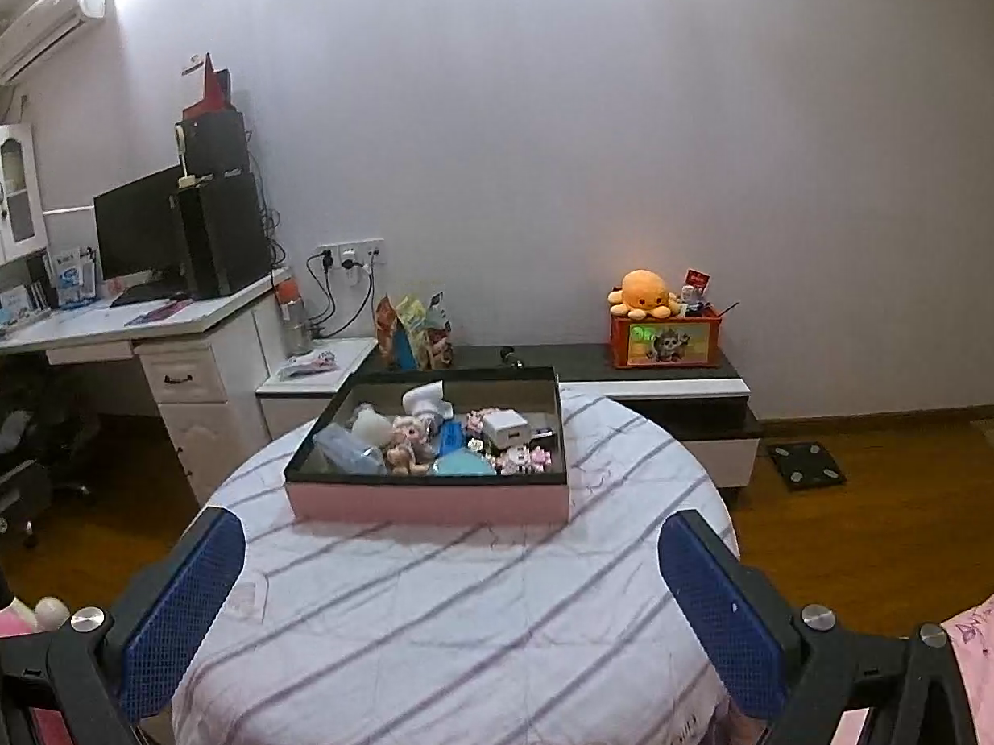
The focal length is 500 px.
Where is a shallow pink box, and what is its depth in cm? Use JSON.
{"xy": [325, 495], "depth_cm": 47.1}
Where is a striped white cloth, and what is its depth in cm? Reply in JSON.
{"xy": [415, 692], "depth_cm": 29.6}
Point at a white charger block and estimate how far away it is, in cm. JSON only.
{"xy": [508, 430], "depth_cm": 51.6}
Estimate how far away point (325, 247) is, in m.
1.64
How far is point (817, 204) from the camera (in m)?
1.25
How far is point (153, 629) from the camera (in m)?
0.07
